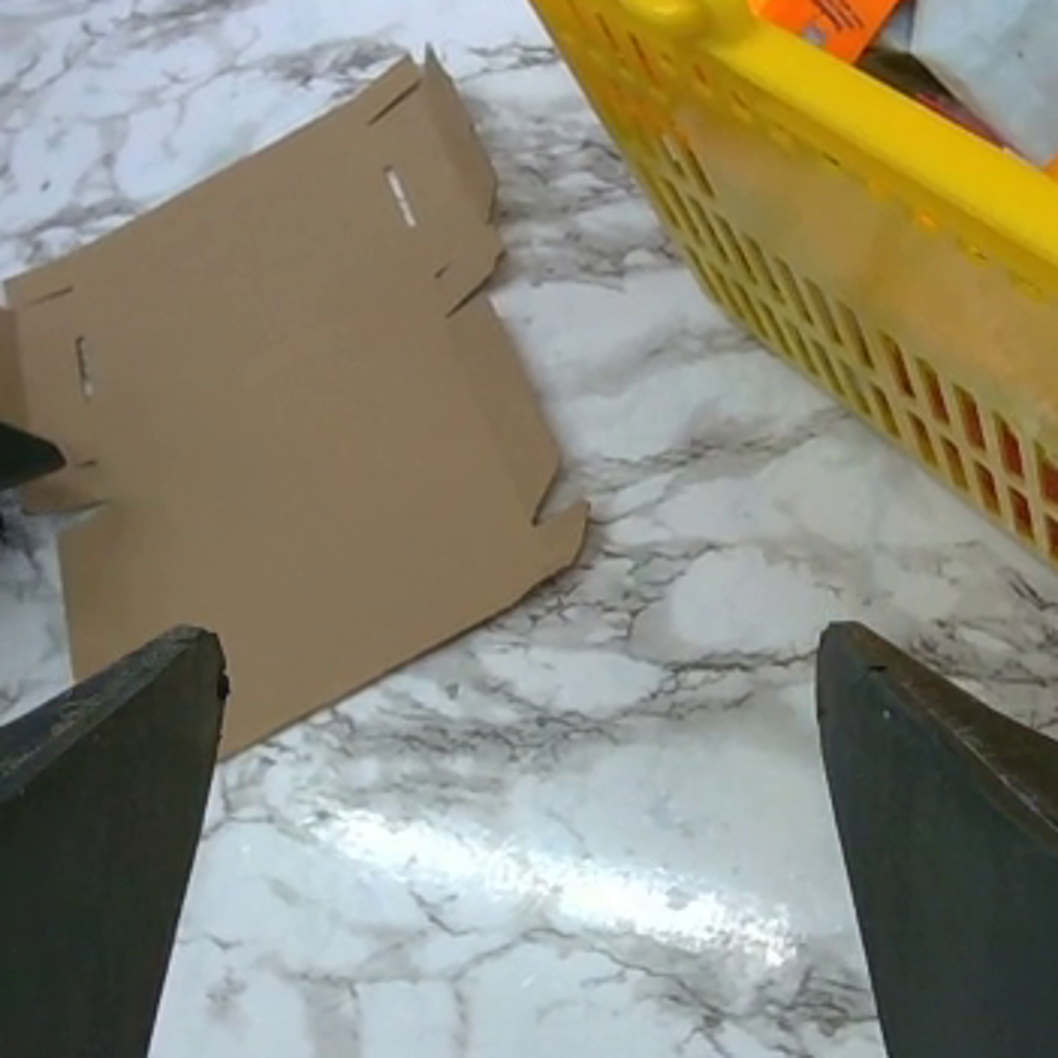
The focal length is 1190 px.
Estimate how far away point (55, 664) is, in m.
0.547
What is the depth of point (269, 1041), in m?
0.428
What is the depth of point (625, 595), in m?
0.468
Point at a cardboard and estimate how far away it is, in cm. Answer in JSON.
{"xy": [275, 381], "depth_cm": 58.8}
